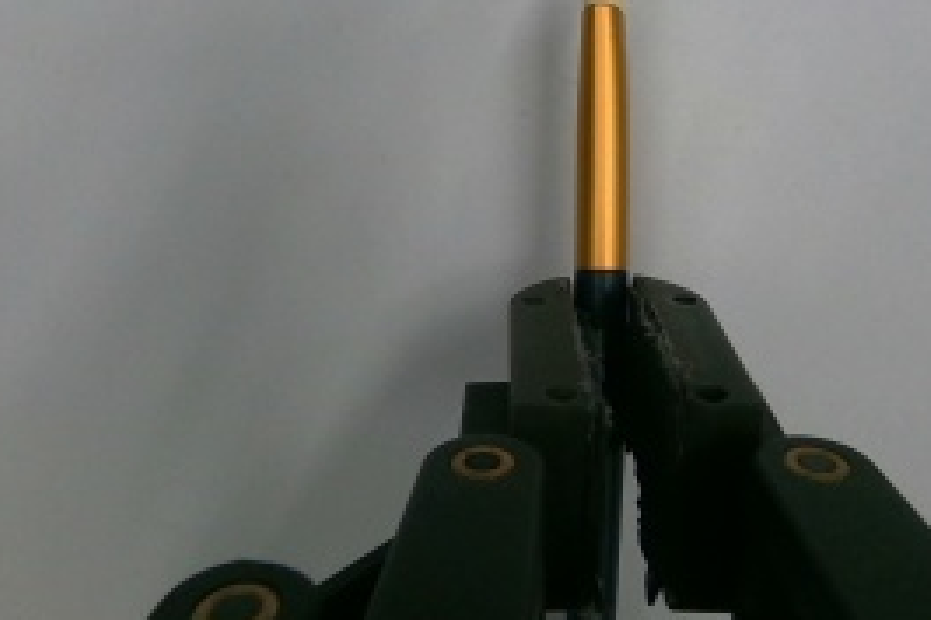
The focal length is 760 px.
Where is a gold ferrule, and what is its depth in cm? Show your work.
Position in the image: (603, 57)
Endpoints: (602, 5), (602, 267)
Span in the image = 267 - 5 = 262 px
Physical span: about 3.4 cm
Depth = focal length * physical span / span in the image = 760 * 3.4 / 262 = 9.9 cm
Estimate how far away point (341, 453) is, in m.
0.122
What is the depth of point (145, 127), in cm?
12.1
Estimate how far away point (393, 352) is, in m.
0.122
